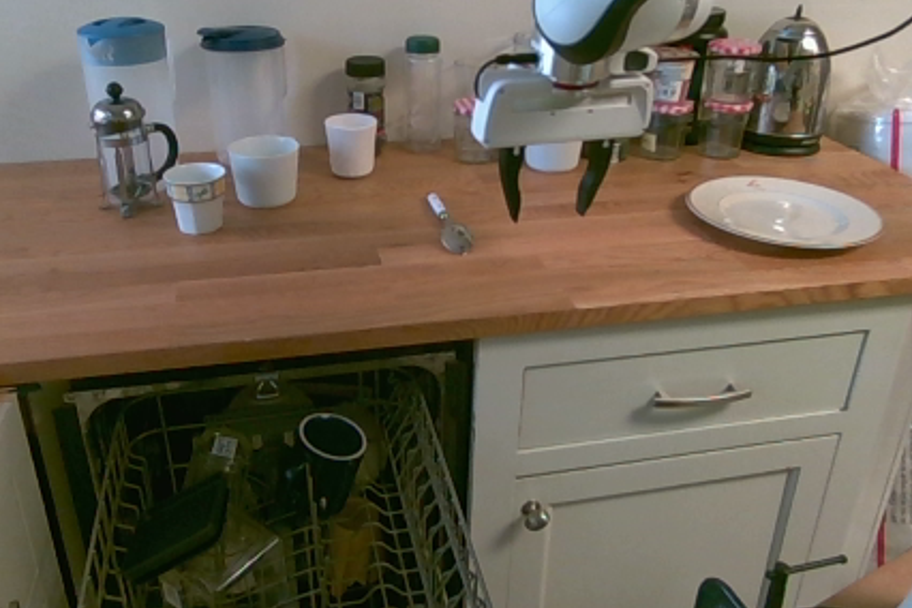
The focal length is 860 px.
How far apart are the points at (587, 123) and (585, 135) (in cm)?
1.5
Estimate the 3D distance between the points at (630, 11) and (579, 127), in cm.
23.7
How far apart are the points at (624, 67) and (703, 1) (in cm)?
12.4
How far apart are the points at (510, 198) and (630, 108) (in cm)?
16.1
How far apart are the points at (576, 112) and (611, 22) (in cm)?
21.6
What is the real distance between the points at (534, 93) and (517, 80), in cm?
2.5
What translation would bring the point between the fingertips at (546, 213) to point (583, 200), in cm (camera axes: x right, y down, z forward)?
4.1, -1.5, -0.6
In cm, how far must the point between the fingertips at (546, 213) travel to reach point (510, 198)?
6.1
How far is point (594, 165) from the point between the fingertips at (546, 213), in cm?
7.7
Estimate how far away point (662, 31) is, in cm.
76.2
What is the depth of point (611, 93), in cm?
91.7
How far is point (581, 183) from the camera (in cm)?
99.0
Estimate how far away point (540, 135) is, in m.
0.92
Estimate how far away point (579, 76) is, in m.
0.87
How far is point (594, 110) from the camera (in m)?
0.92
